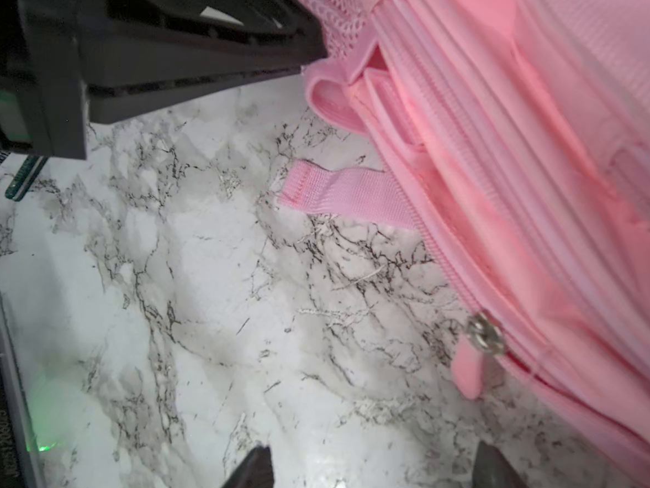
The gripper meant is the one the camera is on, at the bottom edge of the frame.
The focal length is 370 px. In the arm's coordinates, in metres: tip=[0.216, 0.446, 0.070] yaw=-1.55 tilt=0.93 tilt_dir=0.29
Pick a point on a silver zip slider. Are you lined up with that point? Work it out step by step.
Silver zip slider: at (484, 334)
Going straight down, the gripper lands at: (426, 463)
Error right in the image ≈ 0.029 m
Error up in the image ≈ 0.035 m
Image right, in the arm's axes = (cos(yaw), sin(yaw)) = (cos(-1.55), sin(-1.55)) = (0.021, -1.000)
Image up, in the arm's axes = (-sin(yaw), cos(yaw)) = (1.000, 0.021)
Move = error right * image right + error up * image up = 0.029 * (0.021, -1.000) + 0.035 * (1.000, 0.021) = (0.036, -0.028) m
Target = tip + move = (0.216, 0.446) + (0.036, -0.028) = (0.252, 0.418) m
Distance to move = sqrt(0.036^2 + (-0.028)^2) = 0.046 m
Lined up (within 0.02 m)? 0.046 >= 0.02, so no
